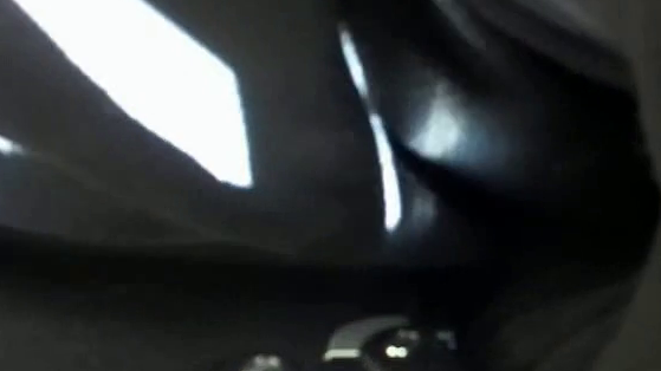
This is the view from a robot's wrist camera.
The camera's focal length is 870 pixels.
Q1. What depth would a depth sensor at the camera report for point column 311, row 32, in inches?
A1. 5.3

Q2. Camera-to-point column 473, row 343 range, in inches?
A2. 5.2

Q3. what is distance of point column 361, row 331 to the camera
Measure in inches.
A3. 5.8

Q4. At what distance from the camera does point column 537, row 168 appear, in inches?
A4. 5.1

Q5. Quick one: depth of point column 410, row 170, in inches?
A5. 5.7

Q6. So how far away from us is point column 251, row 162 in this picture, in inches?
A6. 5.6

Q7. What depth would a depth sensor at the camera report for point column 390, row 239, in inches?
A7. 5.8

